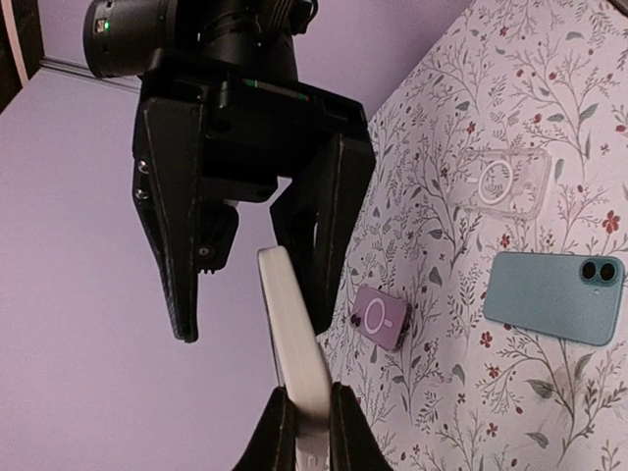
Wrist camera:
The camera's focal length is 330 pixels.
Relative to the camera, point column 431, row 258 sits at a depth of 42.4 cm.
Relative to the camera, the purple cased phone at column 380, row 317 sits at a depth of 47.9 cm.
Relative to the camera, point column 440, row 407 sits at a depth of 32.0 cm.
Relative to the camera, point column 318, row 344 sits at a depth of 9.3 cm.
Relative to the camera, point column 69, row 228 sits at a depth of 58.8 cm.
